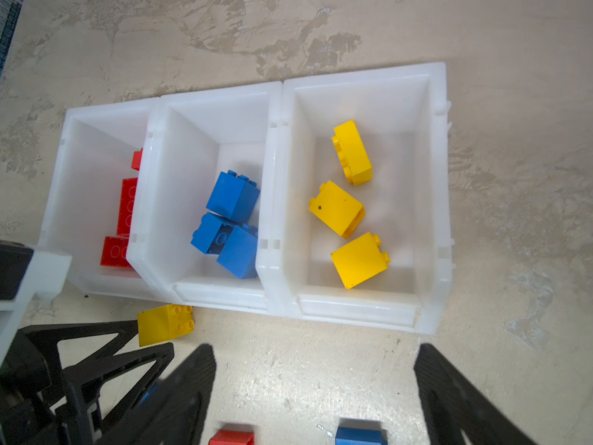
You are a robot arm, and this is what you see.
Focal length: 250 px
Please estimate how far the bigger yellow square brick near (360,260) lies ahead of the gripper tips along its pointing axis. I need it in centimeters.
Roughly 11.0 centimeters.
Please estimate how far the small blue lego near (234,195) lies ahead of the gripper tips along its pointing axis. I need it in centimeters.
Roughly 16.8 centimeters.
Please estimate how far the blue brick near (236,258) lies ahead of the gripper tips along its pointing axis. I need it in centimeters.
Roughly 13.5 centimeters.
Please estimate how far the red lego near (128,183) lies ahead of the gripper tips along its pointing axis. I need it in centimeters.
Roughly 22.3 centimeters.
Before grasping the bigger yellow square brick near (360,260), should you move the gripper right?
Yes
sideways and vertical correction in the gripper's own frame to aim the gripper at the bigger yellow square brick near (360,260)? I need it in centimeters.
Move 4.0 centimeters to the right and 3.5 centimeters down.
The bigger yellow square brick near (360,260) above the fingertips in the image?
Yes.
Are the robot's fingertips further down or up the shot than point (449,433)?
The robot's fingertips are further up in the shot.
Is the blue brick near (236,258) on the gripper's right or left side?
My answer: left.
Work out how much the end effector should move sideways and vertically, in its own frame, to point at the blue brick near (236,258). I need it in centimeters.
In the gripper's own frame, pointing the fingers straight at the blue brick near (236,258) calls for a shift of 7.2 centimeters to the left and 5.0 centimeters down.
